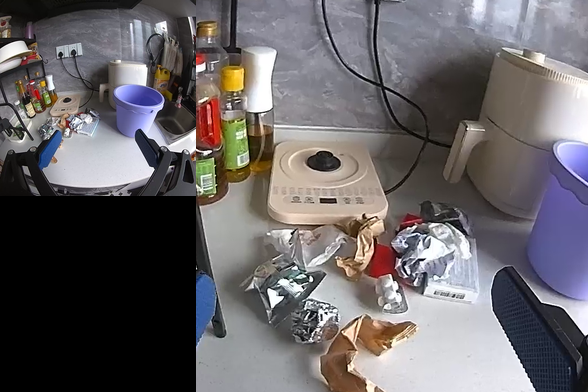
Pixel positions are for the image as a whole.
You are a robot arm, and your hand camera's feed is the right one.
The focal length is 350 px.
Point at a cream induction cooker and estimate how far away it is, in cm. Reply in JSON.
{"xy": [327, 180], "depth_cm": 53.5}
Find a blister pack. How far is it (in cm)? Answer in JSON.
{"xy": [390, 294], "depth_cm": 35.6}
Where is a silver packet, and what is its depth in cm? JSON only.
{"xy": [281, 285], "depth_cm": 33.0}
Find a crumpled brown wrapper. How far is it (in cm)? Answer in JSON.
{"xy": [342, 367], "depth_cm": 27.3}
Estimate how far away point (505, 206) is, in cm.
53.7
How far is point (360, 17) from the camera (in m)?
0.558
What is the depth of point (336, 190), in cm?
51.3
